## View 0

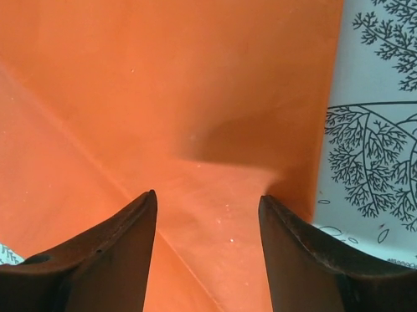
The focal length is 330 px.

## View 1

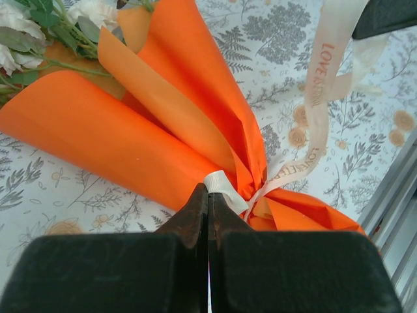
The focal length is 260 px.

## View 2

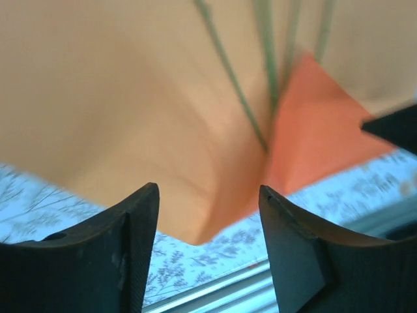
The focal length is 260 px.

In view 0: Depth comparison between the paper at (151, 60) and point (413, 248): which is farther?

The paper at (151, 60)

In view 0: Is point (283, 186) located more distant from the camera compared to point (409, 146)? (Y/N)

Y

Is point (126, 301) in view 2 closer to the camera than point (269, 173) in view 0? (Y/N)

Y

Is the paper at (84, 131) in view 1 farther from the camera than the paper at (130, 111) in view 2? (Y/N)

N

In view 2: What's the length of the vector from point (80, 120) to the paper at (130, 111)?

0.056 meters

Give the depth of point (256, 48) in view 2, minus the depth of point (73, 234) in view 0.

0.107 meters

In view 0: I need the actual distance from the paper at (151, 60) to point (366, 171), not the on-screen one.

0.103 meters

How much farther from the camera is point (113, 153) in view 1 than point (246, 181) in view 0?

0.105 meters

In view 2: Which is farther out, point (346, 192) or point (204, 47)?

Point (346, 192)

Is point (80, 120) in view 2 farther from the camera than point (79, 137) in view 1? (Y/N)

Y

